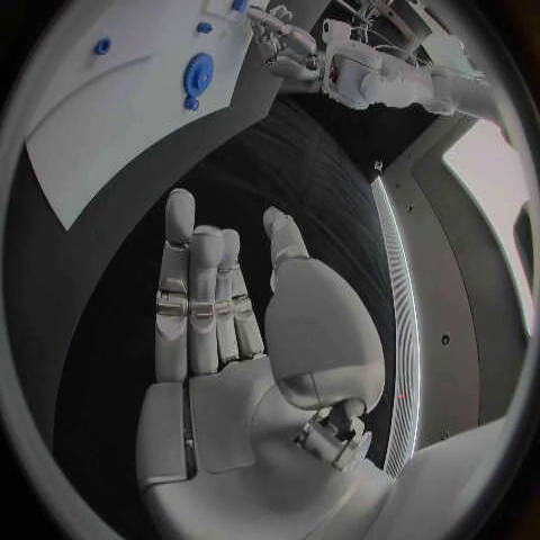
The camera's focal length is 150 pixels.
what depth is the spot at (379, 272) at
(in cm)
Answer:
126.6 cm
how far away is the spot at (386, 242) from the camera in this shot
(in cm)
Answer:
160.7 cm
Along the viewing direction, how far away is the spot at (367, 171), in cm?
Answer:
236.9 cm
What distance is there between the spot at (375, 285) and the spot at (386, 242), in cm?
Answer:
86.0 cm
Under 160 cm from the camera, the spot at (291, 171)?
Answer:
yes
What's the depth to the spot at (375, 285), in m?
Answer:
1.146 m
